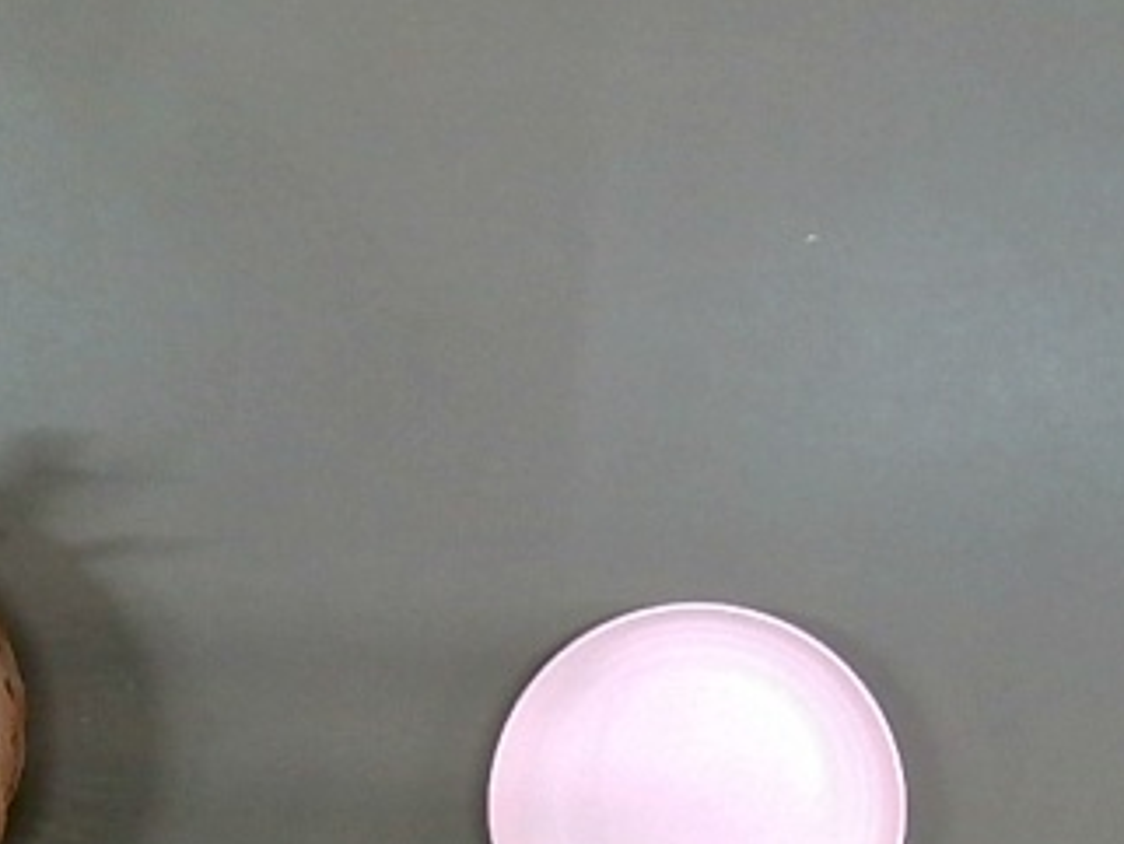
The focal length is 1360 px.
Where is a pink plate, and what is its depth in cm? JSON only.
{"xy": [698, 772], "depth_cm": 65.4}
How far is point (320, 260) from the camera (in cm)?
65.2
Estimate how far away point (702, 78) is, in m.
0.64
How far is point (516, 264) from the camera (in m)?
0.65
